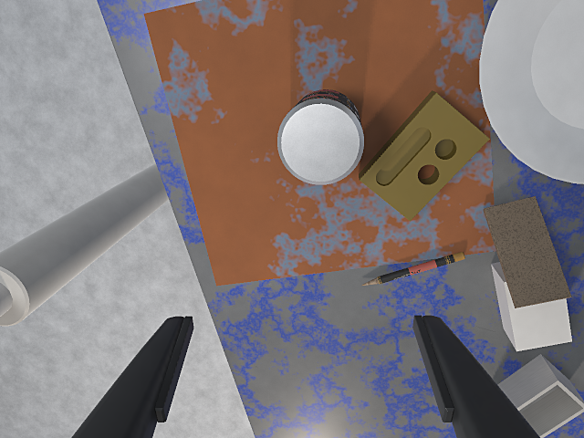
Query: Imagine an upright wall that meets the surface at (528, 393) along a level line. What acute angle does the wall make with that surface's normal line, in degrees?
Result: 89°.
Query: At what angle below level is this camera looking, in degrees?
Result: 70°.
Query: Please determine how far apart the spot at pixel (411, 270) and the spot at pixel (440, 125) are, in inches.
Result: 6.6in.
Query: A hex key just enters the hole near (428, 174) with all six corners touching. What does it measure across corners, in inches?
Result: 0.8in.
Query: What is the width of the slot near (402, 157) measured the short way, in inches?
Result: 0.7in.
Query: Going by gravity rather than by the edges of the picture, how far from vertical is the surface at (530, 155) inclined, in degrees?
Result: 72°.
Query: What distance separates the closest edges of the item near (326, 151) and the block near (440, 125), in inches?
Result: 1.0in.
